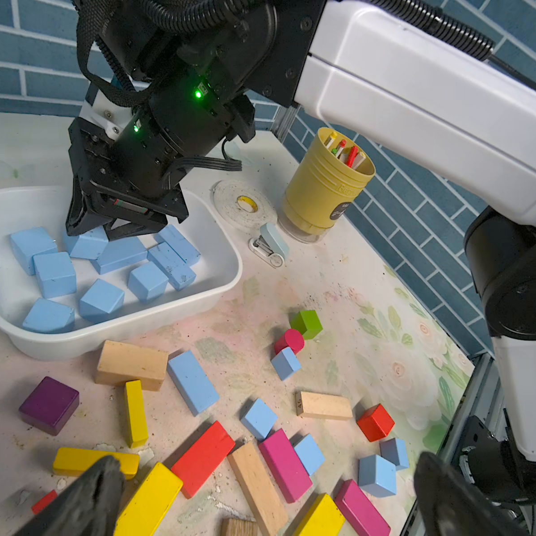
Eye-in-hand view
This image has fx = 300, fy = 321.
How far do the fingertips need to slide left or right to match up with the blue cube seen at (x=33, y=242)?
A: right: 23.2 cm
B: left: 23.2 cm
B: left: 23.2 cm
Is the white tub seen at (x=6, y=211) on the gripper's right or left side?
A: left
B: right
A: left
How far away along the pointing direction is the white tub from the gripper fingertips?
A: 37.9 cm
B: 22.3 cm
B: 22.3 cm
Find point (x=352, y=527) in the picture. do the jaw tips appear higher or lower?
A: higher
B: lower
A: higher
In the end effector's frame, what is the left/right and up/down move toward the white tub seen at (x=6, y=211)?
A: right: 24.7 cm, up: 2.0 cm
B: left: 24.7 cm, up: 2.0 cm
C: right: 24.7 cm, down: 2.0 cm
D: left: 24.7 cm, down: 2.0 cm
B: left: 24.7 cm, up: 2.0 cm
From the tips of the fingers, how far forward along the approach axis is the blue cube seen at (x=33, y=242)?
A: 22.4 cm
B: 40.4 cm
A: 22.4 cm
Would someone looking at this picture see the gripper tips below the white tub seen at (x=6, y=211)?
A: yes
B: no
A: yes
